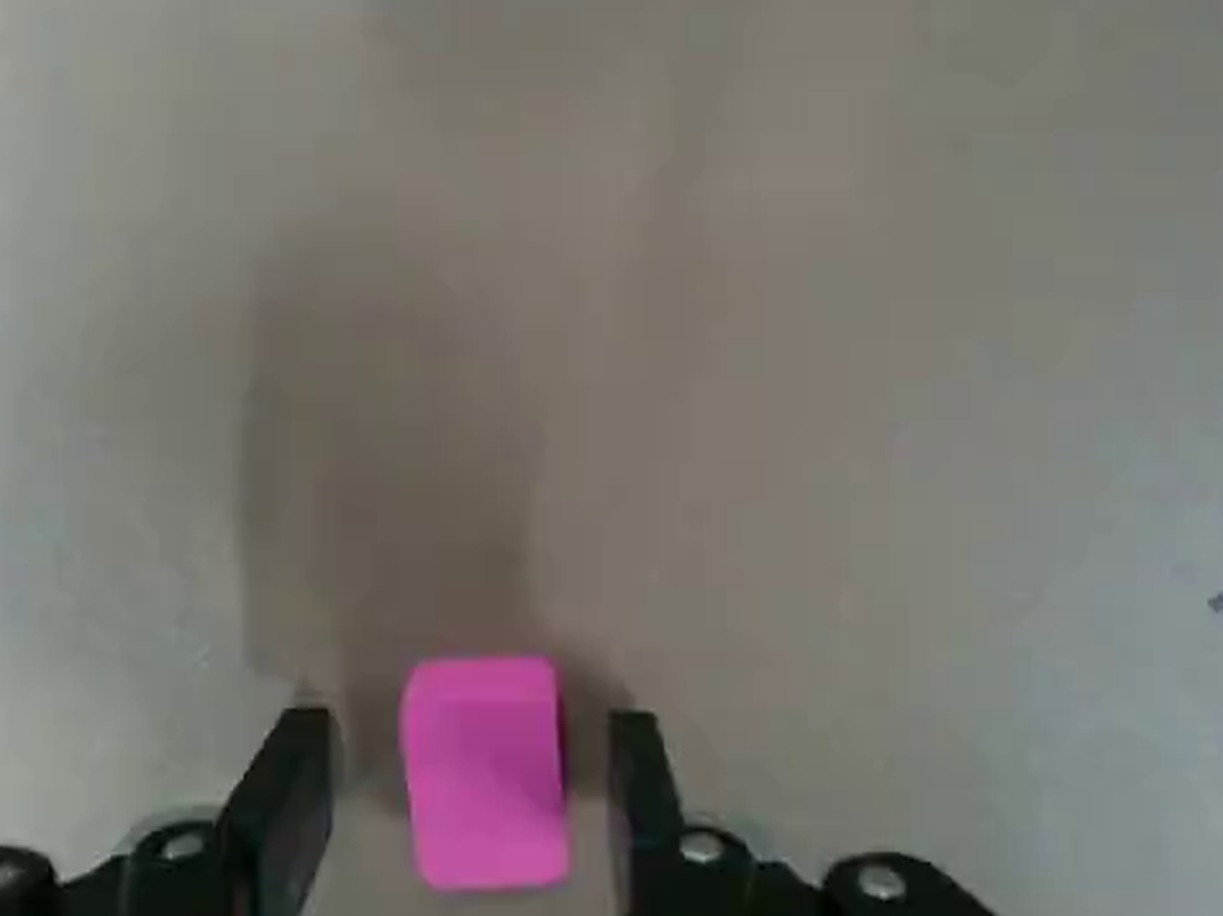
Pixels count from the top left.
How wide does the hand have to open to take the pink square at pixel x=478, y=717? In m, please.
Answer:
0.023 metres.
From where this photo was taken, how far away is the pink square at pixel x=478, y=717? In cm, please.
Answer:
14.6 centimetres.
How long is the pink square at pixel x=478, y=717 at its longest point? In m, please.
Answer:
0.035 metres.
